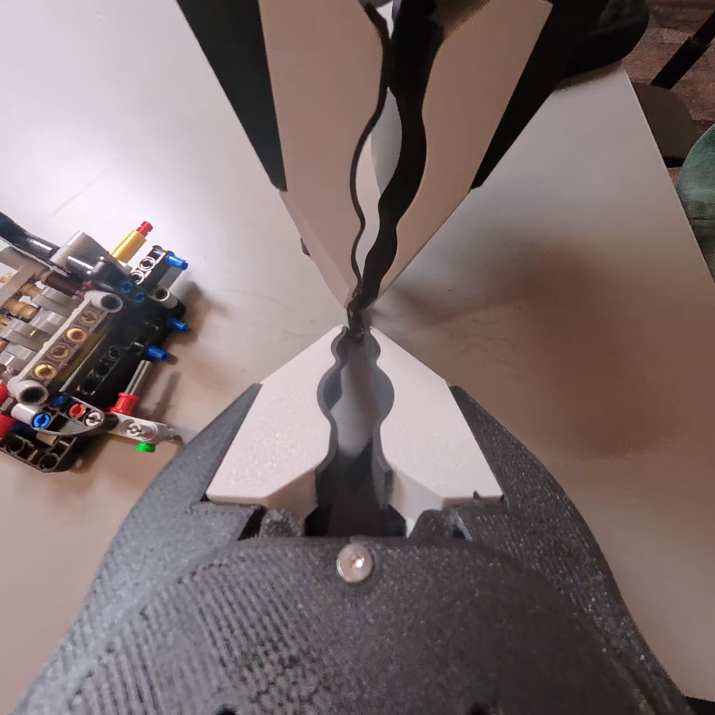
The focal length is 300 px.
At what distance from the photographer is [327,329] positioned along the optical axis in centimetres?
15.6

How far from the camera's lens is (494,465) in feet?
0.233

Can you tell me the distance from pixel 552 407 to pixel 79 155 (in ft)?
0.987

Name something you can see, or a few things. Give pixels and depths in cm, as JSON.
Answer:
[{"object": "table", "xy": [542, 270], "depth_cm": 17.4}]

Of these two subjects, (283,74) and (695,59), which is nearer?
(283,74)

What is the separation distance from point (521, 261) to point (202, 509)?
0.192 m

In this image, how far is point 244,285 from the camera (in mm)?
161

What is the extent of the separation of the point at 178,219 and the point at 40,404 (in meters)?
0.115

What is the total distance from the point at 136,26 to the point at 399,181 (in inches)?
10.49

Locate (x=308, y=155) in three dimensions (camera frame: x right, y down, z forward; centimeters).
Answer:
(-1.3, -5.2, 7.7)

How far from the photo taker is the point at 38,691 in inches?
1.58

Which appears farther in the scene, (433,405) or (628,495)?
(628,495)

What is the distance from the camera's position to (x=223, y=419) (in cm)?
8.3

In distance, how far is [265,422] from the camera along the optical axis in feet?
0.270

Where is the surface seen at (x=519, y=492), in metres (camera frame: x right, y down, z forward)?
(0.035, 0.029, 0.065)

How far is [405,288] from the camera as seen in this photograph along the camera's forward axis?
0.166 meters

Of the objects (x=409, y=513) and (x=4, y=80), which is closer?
(x=409, y=513)

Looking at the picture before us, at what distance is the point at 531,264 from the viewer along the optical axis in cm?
17.5
